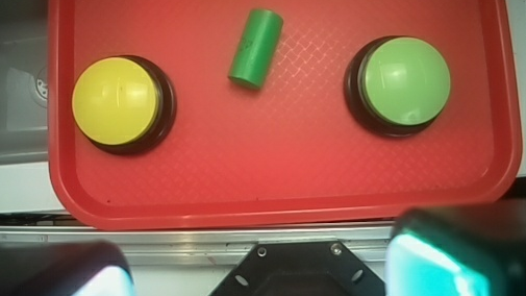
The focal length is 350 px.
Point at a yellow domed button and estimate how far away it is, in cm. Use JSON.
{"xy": [116, 99], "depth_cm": 26.4}
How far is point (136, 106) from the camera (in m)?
0.265
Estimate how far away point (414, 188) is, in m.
0.296
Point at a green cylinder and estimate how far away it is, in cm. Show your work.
Position in the image: (254, 47)
Edges: (244, 85), (269, 11)
Apparent size = sqrt((269 - 244)**2 + (85 - 11)**2) = 78 px
Physical size ~ 6.4 cm
Distance from the camera = focal length * physical size / apparent size = 350 * 6.4 / 78 = 28.7 cm
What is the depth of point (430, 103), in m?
0.267
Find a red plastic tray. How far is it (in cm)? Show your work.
Position in the image: (85, 189)
Edges: (49, 67), (509, 41)
Apparent size = sqrt((509 - 49)**2 + (67 - 41)**2) = 461 px
Physical size ~ 41.2 cm
Distance from the camera = focal length * physical size / apparent size = 350 * 41.2 / 461 = 31.3 cm
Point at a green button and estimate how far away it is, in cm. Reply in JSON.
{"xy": [404, 79], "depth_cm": 26.7}
